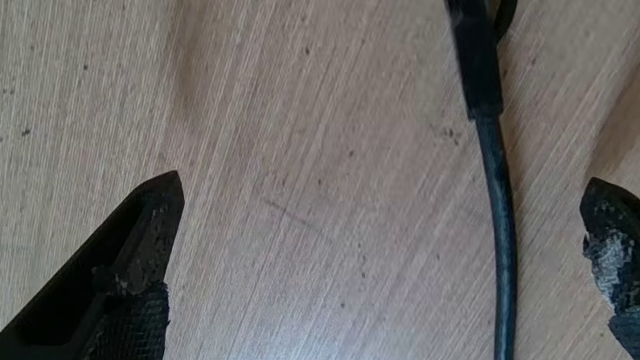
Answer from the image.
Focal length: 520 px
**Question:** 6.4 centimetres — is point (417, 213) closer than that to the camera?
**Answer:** no

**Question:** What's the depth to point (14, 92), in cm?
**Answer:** roughly 13.0 centimetres

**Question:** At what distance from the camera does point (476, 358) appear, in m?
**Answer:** roughly 0.146 metres

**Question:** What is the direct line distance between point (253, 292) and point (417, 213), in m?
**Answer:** roughly 0.051 metres

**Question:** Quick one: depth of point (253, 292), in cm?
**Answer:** roughly 14.5 centimetres

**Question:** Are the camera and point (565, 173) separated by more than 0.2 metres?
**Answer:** no

